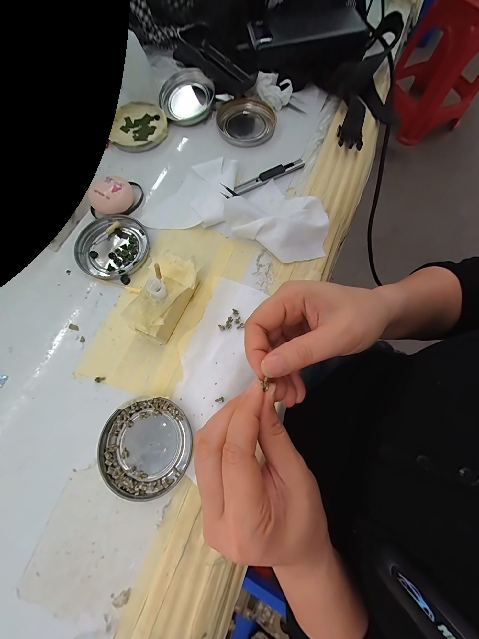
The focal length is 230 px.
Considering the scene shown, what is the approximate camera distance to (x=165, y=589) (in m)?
0.175

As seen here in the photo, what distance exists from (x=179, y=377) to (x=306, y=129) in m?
0.358

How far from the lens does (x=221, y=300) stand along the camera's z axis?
24.6 centimetres

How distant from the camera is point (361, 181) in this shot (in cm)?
28.9

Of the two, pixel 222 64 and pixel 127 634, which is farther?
pixel 222 64

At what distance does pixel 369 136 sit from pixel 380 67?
15.8 centimetres

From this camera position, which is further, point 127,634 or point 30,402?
point 30,402

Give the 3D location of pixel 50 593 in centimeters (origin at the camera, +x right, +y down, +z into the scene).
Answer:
(-14.8, 21.5, 18.2)

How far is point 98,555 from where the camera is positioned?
188mm

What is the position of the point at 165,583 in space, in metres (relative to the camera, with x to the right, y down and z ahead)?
(-0.056, 0.200, 0.176)

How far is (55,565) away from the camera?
186mm

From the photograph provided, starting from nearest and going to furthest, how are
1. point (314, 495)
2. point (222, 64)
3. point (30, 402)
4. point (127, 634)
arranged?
point (314, 495), point (127, 634), point (30, 402), point (222, 64)

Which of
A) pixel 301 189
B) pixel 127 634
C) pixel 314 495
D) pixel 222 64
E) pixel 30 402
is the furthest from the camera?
pixel 222 64

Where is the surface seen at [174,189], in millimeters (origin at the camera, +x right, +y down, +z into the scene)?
(-81, -163, 292)

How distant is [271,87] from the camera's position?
31.4 centimetres

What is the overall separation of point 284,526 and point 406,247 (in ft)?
4.813

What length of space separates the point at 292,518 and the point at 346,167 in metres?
0.351

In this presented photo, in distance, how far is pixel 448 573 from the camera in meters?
0.125

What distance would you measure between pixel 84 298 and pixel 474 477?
349 millimetres

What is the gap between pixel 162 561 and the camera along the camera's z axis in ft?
0.596

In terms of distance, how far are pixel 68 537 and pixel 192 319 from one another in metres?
0.209

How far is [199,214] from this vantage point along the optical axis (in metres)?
0.273
